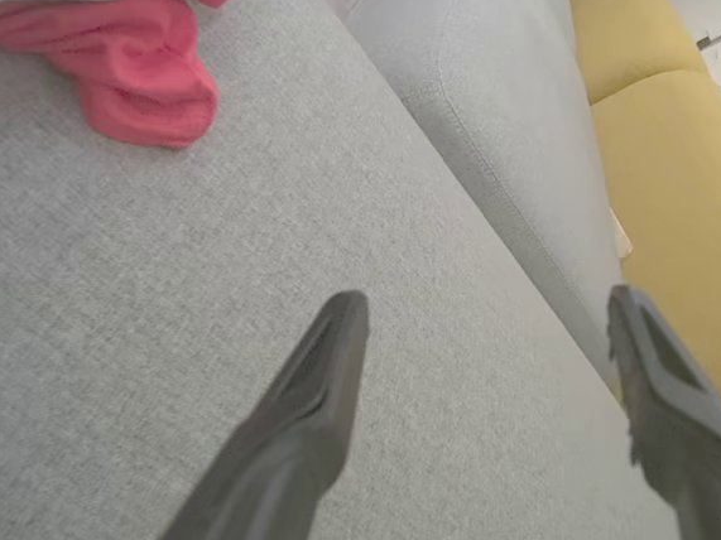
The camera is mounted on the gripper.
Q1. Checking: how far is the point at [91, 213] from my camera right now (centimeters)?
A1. Roughly 20.0 cm.

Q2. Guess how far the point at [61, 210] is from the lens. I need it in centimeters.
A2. Roughly 19.3 cm.

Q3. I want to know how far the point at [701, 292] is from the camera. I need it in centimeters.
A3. Roughly 93.9 cm.

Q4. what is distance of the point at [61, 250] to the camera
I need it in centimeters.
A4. Roughly 18.9 cm.

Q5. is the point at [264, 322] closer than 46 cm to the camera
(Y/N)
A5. Y.

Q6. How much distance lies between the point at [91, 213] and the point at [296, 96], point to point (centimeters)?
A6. Roughly 14.1 cm.

